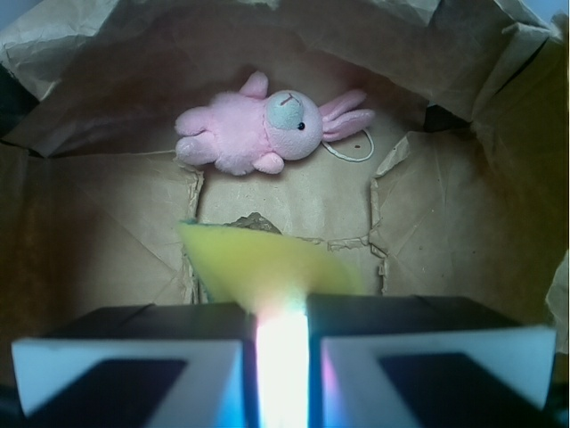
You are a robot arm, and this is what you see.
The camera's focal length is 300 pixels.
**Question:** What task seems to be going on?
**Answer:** The gripper seems to be moving a yellow object into or out of a paper bag.

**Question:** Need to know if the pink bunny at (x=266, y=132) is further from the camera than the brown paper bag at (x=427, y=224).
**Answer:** No

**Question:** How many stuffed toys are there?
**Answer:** There is one stuffed toy.

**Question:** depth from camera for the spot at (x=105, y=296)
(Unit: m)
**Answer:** It's 0.164 m away.

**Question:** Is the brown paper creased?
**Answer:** Yes, the brown paper is creased and folded.

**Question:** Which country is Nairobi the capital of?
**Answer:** Kenya

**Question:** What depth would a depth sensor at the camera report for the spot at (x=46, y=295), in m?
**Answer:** 0.160 m from the camera.

